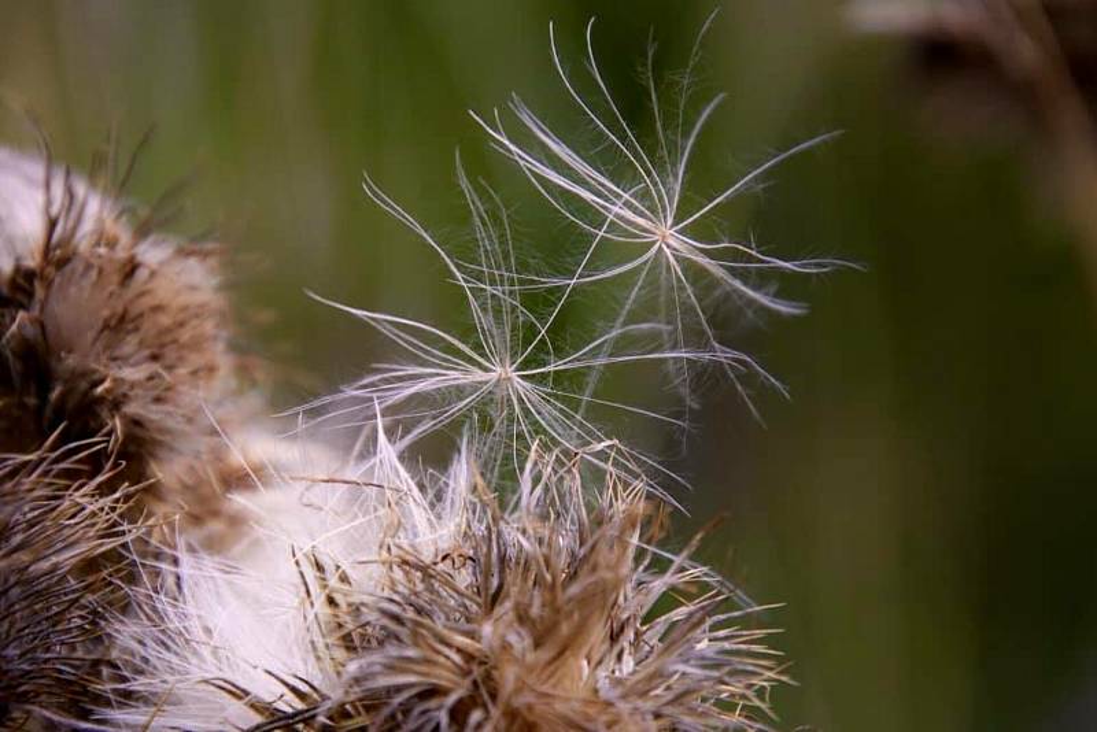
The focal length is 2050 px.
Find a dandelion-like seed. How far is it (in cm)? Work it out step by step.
Position in the image: (498, 362)
Edges: (321, 300), (683, 424)
Size in pixels = sqrt((683 - 321)^2 + (424 - 300)^2) = 383 px
Real size ≈ 2.5 cm
Distance = focal length * real size / size in pixels = 2050 * 2.5 / 383 = 13.4 cm
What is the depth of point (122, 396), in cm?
14.0
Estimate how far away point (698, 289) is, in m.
0.139
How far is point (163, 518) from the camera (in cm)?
13.8
